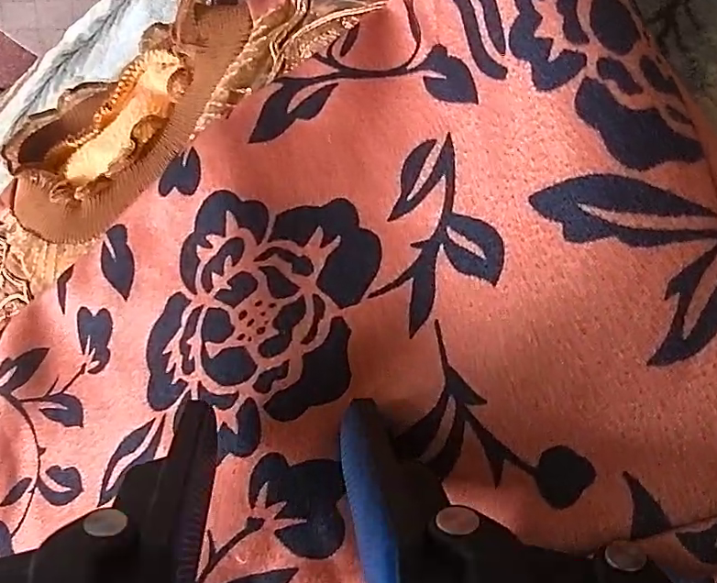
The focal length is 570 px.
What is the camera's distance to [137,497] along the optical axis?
8.5cm

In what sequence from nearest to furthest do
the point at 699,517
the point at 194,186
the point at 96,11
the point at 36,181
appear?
the point at 699,517, the point at 194,186, the point at 36,181, the point at 96,11

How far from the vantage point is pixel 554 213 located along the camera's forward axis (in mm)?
103

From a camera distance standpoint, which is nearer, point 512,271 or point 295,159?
point 512,271

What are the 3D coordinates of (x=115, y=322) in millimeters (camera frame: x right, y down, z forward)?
(-74, 10, 162)

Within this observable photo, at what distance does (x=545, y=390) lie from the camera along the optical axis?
100mm

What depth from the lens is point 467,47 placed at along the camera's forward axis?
11.9 centimetres

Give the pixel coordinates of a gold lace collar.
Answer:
(114, 133)

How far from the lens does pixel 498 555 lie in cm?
7.3

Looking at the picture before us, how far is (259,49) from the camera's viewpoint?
7.33 inches

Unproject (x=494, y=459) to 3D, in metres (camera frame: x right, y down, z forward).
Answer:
(0.027, 0.032, 0.102)

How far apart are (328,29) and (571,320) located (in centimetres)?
13.0

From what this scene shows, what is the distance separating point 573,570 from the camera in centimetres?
7.5

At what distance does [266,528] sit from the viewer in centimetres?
11.8

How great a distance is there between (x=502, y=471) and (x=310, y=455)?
0.04m

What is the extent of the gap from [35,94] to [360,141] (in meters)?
0.32

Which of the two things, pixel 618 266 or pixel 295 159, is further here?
pixel 295 159

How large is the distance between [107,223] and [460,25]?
0.504 ft
